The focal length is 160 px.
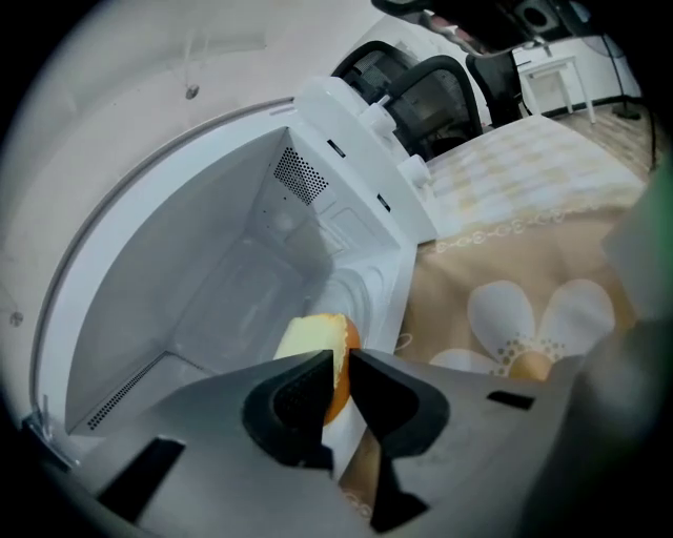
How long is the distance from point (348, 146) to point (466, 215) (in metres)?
0.194

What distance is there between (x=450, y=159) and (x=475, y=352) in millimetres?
475

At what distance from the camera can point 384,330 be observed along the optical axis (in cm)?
13.9

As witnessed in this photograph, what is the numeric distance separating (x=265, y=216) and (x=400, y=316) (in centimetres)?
22.9

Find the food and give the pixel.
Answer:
(312, 337)

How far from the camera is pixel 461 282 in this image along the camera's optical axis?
5.86 inches

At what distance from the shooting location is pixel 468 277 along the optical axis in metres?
0.144

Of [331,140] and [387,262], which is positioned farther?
[387,262]

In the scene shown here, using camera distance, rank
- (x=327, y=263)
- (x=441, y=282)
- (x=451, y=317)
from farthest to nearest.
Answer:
(x=327, y=263)
(x=441, y=282)
(x=451, y=317)

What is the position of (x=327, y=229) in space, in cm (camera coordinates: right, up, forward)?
(-1.4, 4.9, 20.0)

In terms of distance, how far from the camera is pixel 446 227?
0.693ft

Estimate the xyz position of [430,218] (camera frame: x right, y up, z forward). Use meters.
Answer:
(0.114, 0.061, 0.175)

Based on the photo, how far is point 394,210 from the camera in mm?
179

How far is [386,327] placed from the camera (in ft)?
0.463

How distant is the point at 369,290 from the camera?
0.182 metres

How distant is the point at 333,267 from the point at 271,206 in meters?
0.136

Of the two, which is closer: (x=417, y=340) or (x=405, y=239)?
(x=417, y=340)

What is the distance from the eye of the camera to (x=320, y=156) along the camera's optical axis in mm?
127
